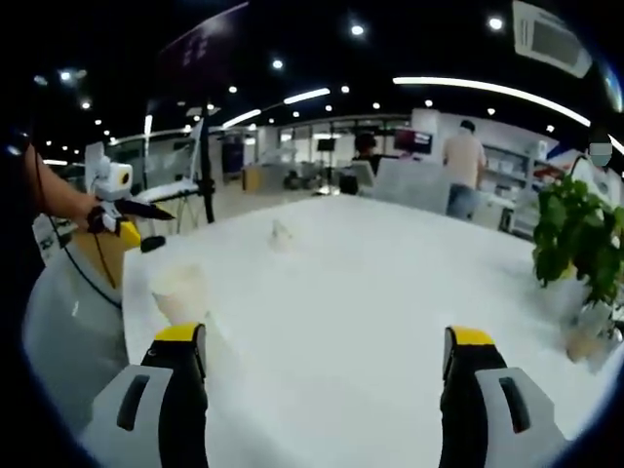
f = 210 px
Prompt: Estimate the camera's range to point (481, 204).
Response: approx. 1983 millimetres

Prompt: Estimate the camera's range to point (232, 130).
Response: approx. 5250 millimetres

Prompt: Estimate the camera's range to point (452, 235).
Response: approx. 666 millimetres

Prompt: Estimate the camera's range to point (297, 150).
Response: approx. 5833 millimetres

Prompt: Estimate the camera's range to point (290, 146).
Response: approx. 5838 millimetres

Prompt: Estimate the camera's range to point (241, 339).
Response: approx. 245 millimetres

